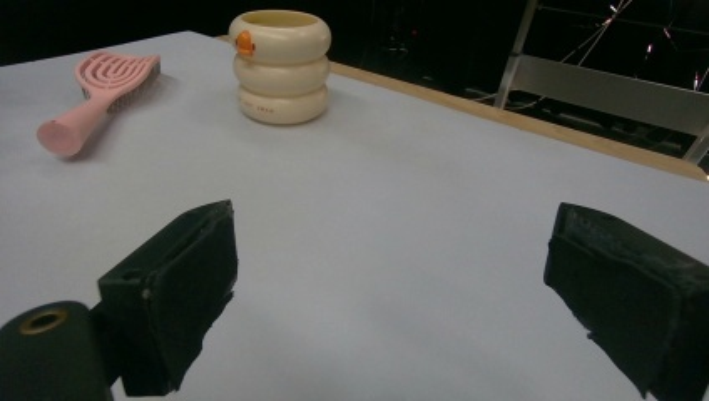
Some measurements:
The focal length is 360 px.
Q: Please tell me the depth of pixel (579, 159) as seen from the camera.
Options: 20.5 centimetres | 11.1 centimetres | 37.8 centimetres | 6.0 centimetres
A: 37.8 centimetres
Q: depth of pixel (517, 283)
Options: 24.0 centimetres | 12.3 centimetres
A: 24.0 centimetres
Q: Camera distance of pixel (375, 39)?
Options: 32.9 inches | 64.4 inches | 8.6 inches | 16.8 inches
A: 64.4 inches
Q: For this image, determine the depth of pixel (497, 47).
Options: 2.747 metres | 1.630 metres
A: 1.630 metres
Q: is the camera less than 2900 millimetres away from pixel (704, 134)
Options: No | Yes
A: Yes
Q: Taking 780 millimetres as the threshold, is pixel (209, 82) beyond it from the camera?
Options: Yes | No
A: No
